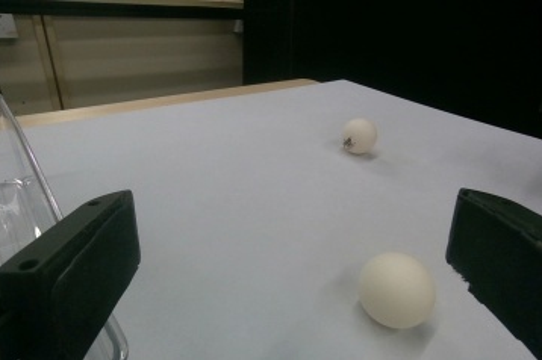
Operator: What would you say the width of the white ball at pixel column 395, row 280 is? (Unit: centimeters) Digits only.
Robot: 3.8
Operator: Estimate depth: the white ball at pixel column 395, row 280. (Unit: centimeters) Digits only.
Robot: 16.7
